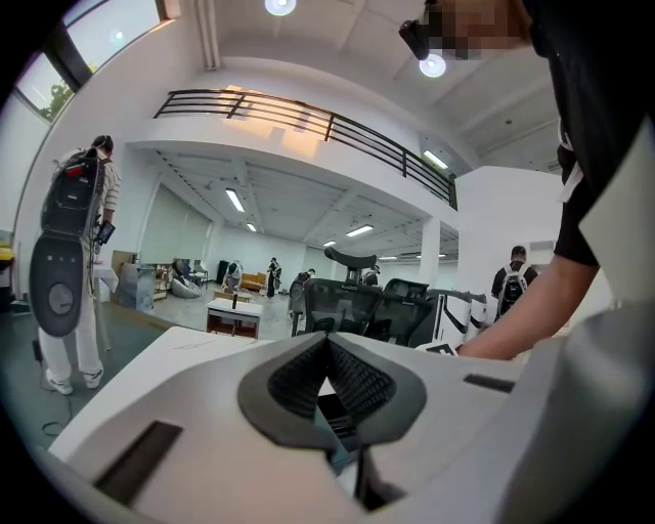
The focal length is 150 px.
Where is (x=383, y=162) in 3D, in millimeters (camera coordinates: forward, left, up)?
(2445, -1033, 1781)

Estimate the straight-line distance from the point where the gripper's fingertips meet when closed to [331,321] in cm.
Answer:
98.5

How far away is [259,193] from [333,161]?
7.399 ft

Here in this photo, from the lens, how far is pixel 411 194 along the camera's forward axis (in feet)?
7.515

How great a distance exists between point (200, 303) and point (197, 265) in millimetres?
2257

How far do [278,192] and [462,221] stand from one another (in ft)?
13.432

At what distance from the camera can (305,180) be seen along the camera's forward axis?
2.572 metres

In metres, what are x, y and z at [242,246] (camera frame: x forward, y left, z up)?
(5.423, 3.196, 0.525)

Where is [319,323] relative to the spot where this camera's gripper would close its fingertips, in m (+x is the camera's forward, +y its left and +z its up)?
(0.899, 0.053, -0.384)

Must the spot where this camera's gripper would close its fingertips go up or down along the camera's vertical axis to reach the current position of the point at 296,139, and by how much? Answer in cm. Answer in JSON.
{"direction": "up", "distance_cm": 164.0}

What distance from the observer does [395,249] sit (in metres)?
5.516

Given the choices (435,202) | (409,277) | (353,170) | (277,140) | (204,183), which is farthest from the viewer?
(409,277)

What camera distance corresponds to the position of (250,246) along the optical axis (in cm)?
550.9

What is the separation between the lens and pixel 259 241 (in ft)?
18.447

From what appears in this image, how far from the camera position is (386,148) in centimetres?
244.5

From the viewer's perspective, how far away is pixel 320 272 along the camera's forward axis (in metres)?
6.314

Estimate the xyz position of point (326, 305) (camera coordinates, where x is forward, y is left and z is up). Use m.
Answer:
(0.980, -0.003, -0.297)

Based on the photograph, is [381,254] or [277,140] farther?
[381,254]

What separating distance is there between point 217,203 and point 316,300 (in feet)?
16.730

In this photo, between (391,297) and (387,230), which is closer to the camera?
(391,297)

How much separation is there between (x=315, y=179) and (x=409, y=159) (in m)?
2.096

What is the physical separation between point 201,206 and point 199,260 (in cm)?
213.5

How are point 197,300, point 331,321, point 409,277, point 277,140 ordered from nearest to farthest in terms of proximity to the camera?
point 331,321 → point 277,140 → point 197,300 → point 409,277

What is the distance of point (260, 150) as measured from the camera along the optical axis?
5.239 ft

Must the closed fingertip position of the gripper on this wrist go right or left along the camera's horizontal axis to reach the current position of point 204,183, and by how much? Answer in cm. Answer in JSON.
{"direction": "left", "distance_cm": 298.2}

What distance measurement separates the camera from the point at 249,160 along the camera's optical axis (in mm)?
2100
